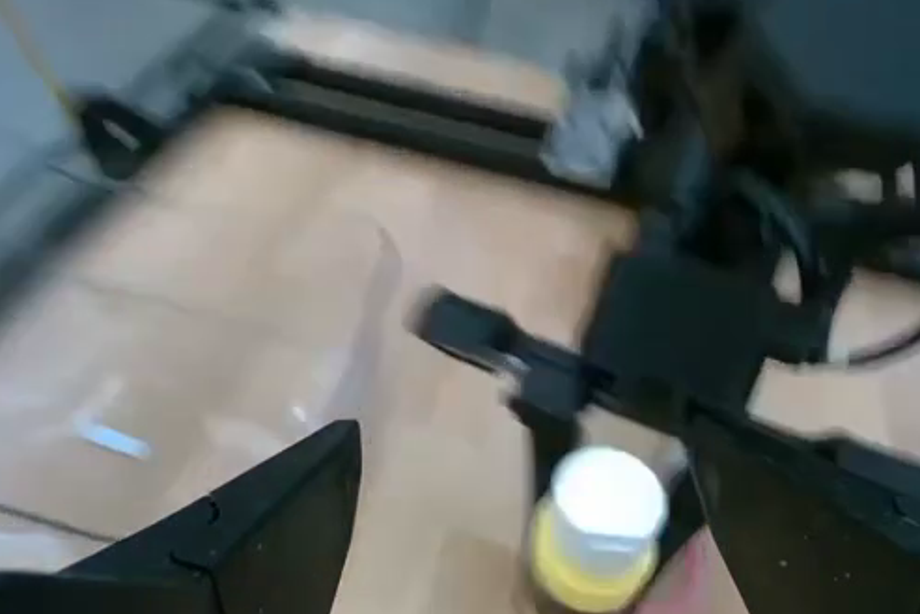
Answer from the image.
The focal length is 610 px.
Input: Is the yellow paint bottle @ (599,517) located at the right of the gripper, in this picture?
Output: Yes
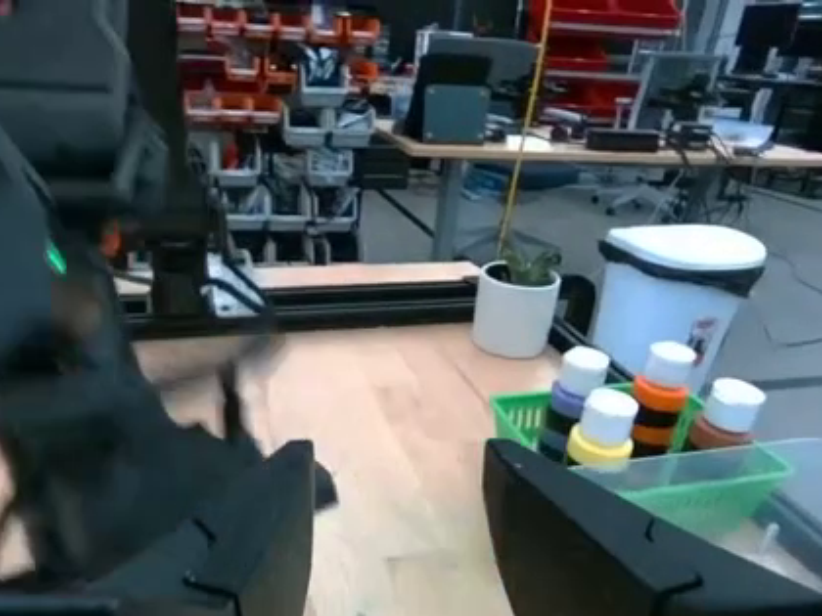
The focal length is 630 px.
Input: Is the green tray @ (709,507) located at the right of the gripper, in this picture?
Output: Yes
